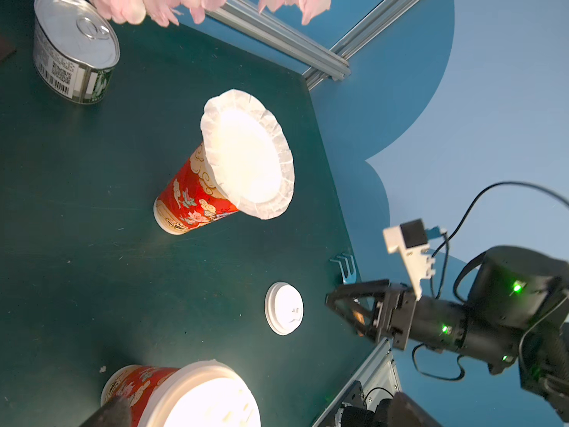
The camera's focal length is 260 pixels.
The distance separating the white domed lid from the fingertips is 98 mm.
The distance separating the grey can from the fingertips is 348 mm.
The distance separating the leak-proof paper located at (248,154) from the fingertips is 210 mm.
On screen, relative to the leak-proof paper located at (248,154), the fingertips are lower.
